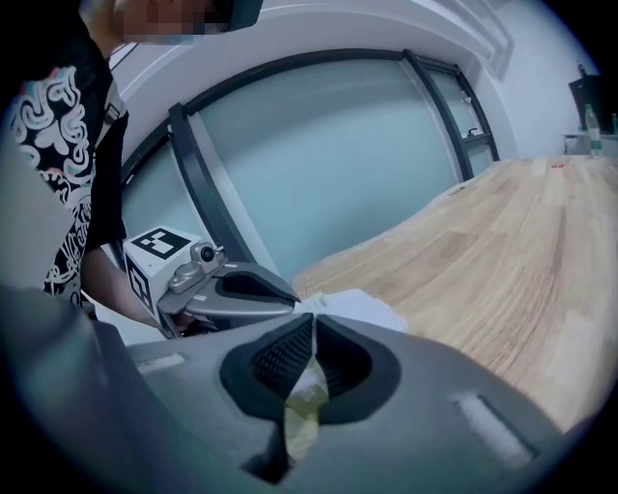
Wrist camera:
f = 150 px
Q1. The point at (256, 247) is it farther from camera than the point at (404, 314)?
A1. Yes

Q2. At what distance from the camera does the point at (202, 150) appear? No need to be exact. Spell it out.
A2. Sixty-two centimetres

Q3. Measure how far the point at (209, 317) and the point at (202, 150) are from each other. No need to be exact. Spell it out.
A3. Ninety-three centimetres

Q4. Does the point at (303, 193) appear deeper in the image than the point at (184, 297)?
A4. Yes

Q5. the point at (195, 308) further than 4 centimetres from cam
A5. Yes

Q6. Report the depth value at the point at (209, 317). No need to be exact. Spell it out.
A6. Eleven centimetres

